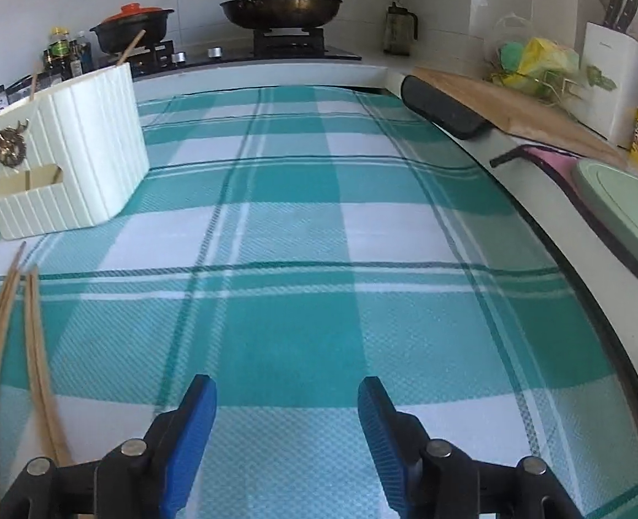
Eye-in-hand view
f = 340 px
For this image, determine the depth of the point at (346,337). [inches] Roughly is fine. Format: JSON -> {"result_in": 7}
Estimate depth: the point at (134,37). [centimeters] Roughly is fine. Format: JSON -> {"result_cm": 67}
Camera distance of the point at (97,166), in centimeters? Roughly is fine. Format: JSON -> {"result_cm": 22}
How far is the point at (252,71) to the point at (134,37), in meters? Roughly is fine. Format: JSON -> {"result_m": 0.44}
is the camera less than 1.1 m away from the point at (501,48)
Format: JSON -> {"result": true}
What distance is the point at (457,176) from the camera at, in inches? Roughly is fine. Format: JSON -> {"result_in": 13}
